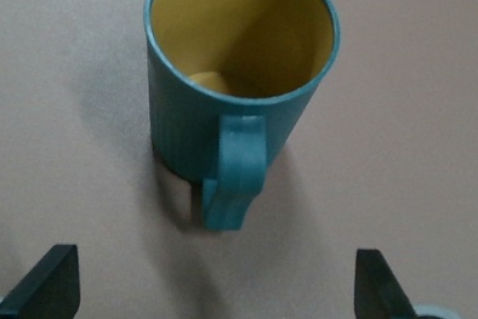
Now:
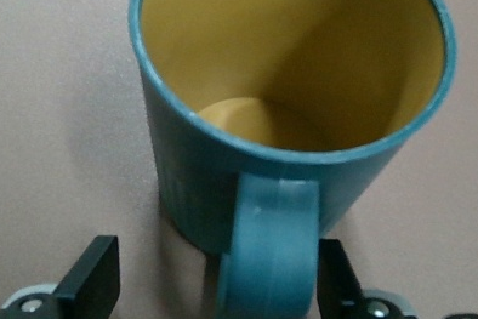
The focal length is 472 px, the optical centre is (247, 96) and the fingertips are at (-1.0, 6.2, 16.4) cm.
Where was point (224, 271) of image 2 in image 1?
[206, 189]
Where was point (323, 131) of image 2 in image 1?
[263, 88]
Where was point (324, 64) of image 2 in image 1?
[263, 45]
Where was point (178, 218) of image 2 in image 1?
[172, 159]
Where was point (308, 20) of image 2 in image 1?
[249, 16]
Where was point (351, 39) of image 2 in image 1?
[280, 27]
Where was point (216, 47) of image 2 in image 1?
[190, 37]
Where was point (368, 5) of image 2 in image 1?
[289, 5]
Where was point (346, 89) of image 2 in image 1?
[279, 61]
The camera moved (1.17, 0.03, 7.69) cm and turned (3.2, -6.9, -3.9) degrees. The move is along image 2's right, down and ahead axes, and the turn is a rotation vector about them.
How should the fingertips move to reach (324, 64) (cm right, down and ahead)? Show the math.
In image 1: (263, 45)
Lens distortion: small
Corrected for the turn = (263, 45) rotated by (-3.2, 6.9, 3.9) degrees = (323, 74)
Shift in y = 74 - 64 = 10 px
Pixels from centre = 74 - 96 = -22 px
Depth = (focal length * move down - pixels from centre * move ahead) / shift = (472 * 0.03 - (-22) * 7.69) / 10 = (14.16 - (-169.18)) / 10 = 183.34 / 10 = 18.3 cm
Right of the camera = (x - centre x) * depth / focal length = (324 - 247) * 18.3 / 472 = 3.0 cm
Down from the camera = (y - centre y) * depth / focal length = (64 - 96) * 18.3 / 472 = -1.2 cm
From the fingertips = (right, down, depth) - fingertips = (3.0, -1.2, 18.3) - (-1.0, 6.2, 16.4) = (4.0, -7.4, 1.9) cm
Would the fingertips close on that exact spot? no
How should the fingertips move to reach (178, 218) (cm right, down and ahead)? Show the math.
In image 1: (172, 159)
Lens distortion: small
Corrected for the turn = (172, 159) rotated by (-3.2, 6.9, 3.9) degrees = (224, 182)
Shift in x = 224 - 178 = 46 px
Pixels from centre = 224 - 247 = -23 px
Depth = (focal length * move right - pixels from centre * move ahead) / shift = (472 * 1.17 - (-23) * 7.69) / 46 = (552.24 - (-176.87)) / 46 = 729.11 / 46 = 15.9 cm
Right of the camera = (x - centre x) * depth / focal length = (178 - 247) * 15.9 / 472 = -2.3 cm
Down from the camera = (y - centre y) * depth / focal length = (218 - 96) * 15.9 / 472 = 4.1 cm
From the fingertips = (right, down, depth) - fingertips = (-2.3, 4.1, 15.9) - (-1.0, 6.2, 16.4) = (-1.3, -2.1, -0.5) cm
Would the fingertips close on that exact spot? no
